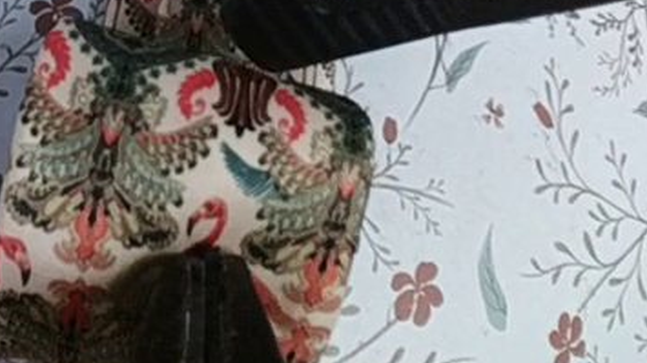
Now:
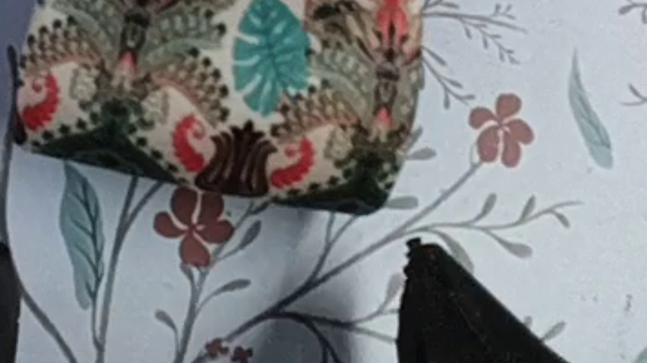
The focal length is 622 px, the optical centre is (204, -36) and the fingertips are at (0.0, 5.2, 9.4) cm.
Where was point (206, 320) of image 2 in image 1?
out of view
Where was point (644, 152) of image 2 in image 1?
[534, 318]
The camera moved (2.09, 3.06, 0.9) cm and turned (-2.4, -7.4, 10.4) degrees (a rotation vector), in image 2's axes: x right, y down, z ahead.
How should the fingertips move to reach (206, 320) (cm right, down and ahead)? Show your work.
In image 1: out of view, so can't triangulate
Estimated depth ≈ 10.2 cm
Right of the camera ≈ 0.0 cm
Down from the camera ≈ 6.6 cm
From the fingertips = (right, down, depth) − fingertips = (0.0, 6.6, 10.2) − (0.0, 5.2, 9.4) = (0.0, 1.4, 0.8) cm
Between the fingers? maybe
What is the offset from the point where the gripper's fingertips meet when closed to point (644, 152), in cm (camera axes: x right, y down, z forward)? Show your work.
In image 1: (534, 318)
Lens distortion: too large to triangulate
Estimated depth ≈ 12.8 cm
Right of the camera ≈ 11.4 cm
Down from the camera ≈ 4.9 cm
From the fingertips = (right, down, depth) − fingertips = (11.4, 4.9, 12.8) − (0.0, 5.2, 9.4) = (11.4, -0.3, 3.4) cm
Between the fingers? no
